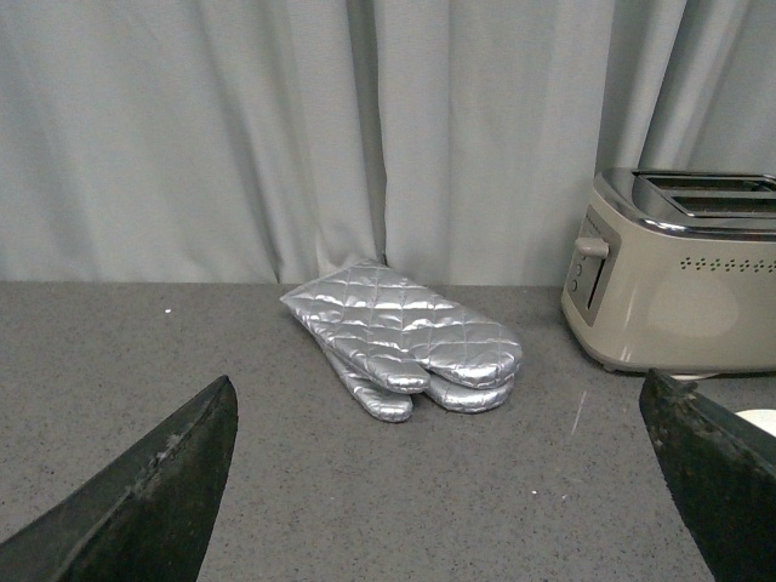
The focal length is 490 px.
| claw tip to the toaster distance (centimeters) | 44.2 |
